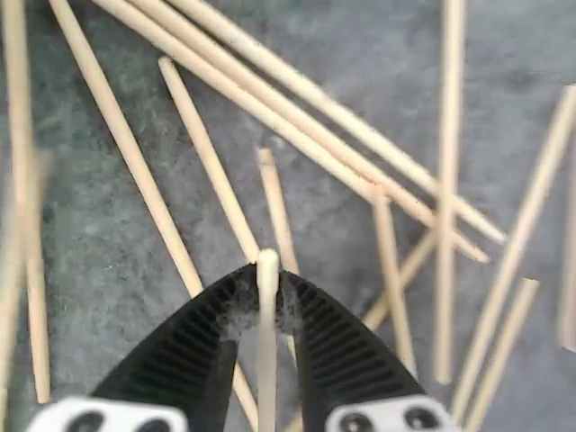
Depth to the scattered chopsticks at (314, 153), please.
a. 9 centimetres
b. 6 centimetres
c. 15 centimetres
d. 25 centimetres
c
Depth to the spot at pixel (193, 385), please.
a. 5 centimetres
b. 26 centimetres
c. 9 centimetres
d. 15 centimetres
c
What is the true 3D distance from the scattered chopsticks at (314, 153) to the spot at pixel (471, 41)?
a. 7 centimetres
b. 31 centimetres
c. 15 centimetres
a
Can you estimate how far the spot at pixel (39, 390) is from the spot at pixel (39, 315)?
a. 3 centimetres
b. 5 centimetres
a
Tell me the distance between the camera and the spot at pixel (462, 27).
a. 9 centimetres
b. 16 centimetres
b
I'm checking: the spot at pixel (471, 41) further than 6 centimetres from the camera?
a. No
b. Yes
b
